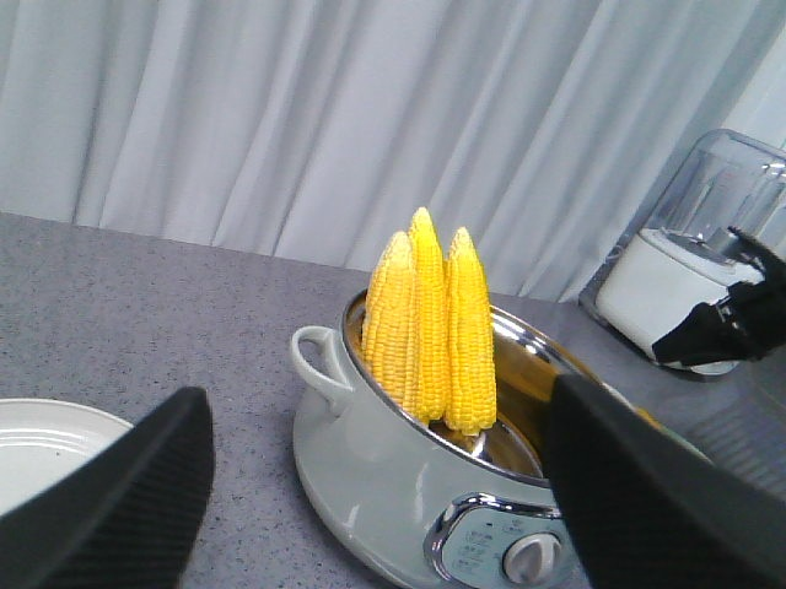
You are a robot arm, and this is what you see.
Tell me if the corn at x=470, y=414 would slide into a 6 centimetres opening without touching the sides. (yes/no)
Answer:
yes
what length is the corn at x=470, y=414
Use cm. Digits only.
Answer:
17.3
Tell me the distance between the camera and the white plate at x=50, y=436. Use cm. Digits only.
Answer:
41.7
